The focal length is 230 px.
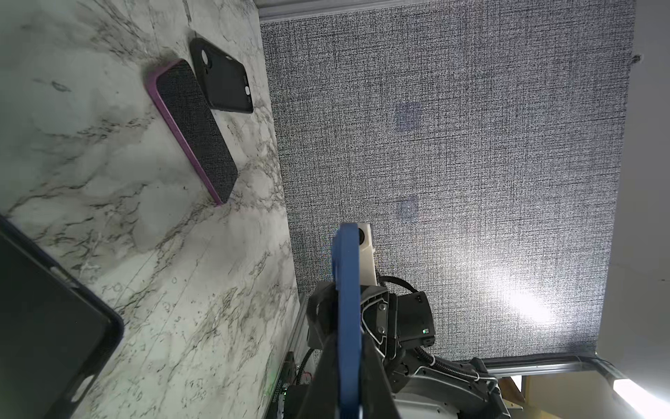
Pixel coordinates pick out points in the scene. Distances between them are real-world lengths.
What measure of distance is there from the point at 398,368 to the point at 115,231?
36.9cm

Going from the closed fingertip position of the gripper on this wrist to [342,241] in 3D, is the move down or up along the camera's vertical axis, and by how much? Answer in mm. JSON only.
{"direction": "up", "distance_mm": 42}

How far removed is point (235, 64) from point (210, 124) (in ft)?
0.479

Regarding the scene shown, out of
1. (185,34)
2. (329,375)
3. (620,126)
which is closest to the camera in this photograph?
(329,375)

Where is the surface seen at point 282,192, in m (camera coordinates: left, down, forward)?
(0.155, -0.051, 0.590)

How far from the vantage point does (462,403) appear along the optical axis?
15.40 inches

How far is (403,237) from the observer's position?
2.285 feet

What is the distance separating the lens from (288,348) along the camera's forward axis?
1.744ft

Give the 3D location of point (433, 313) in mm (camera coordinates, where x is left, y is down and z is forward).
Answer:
(-283, 292, 739)

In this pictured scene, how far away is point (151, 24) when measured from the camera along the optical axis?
0.223 m

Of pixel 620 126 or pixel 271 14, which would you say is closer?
pixel 271 14

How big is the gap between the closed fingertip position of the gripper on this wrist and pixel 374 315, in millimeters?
161

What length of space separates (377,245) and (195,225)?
1.715ft

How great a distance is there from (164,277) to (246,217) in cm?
17.8

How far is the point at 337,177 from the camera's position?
66.7 cm

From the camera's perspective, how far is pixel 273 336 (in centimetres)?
45.2

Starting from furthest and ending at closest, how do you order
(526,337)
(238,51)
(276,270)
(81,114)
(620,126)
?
1. (526,337)
2. (620,126)
3. (276,270)
4. (238,51)
5. (81,114)

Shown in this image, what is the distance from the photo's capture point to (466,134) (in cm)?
63.1

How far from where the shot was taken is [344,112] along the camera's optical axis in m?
0.632

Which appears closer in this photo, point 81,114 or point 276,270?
point 81,114

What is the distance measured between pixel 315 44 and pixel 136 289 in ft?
2.068

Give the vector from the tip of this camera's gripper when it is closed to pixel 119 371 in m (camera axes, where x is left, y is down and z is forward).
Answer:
(0.160, 0.054, 0.073)

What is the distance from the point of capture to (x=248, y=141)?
418 millimetres

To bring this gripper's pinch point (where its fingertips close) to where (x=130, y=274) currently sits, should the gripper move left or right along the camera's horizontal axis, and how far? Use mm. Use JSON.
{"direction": "left", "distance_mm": 165}

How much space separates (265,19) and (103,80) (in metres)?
0.554

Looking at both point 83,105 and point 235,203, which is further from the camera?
point 235,203

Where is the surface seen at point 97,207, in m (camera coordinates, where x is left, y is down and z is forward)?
(0.171, -0.005, 0.162)
